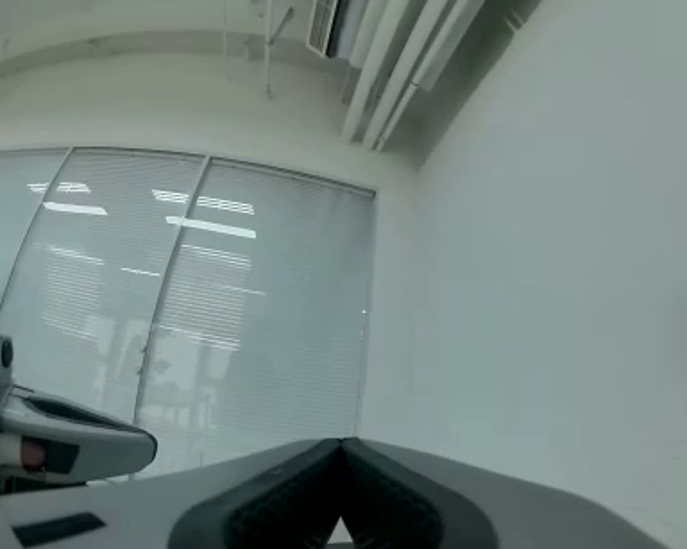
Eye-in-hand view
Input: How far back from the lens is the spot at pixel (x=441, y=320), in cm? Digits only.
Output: 121.6
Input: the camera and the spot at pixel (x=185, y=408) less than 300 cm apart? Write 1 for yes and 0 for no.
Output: 1
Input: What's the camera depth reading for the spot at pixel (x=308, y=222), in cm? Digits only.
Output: 158.2
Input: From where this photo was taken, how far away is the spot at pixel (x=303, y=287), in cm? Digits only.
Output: 143.1
